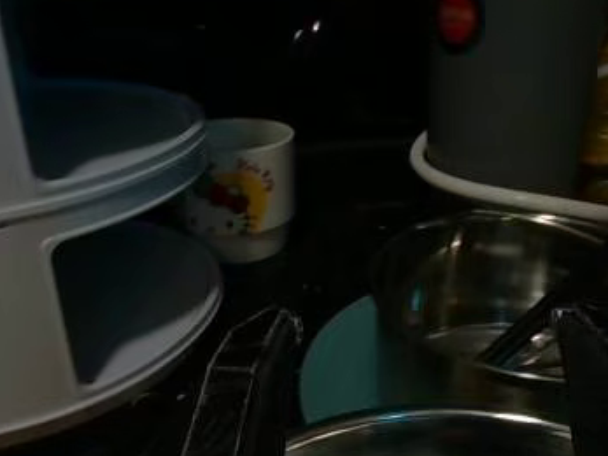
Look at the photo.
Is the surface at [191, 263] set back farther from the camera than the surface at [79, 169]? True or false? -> True
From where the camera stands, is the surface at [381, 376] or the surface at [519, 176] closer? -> surface at [381, 376]
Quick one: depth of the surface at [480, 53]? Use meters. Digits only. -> 0.482
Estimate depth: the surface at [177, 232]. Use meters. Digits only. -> 0.514
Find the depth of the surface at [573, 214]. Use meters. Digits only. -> 0.495
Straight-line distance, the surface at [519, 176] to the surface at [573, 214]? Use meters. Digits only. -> 0.047
